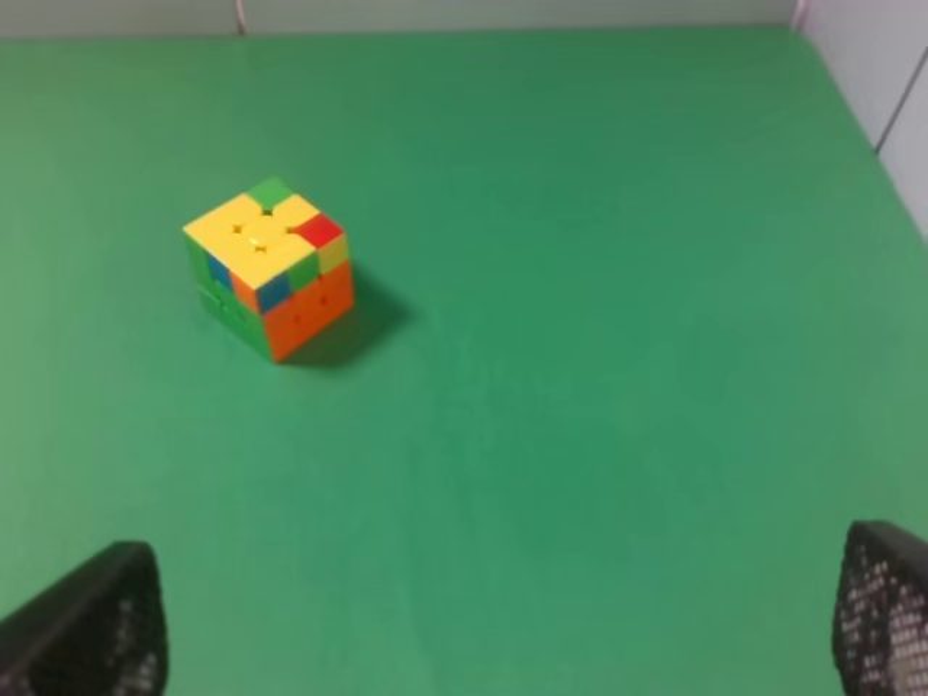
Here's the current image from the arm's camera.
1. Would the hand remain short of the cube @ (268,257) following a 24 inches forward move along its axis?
no
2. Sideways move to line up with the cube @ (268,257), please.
left: 3.7 inches
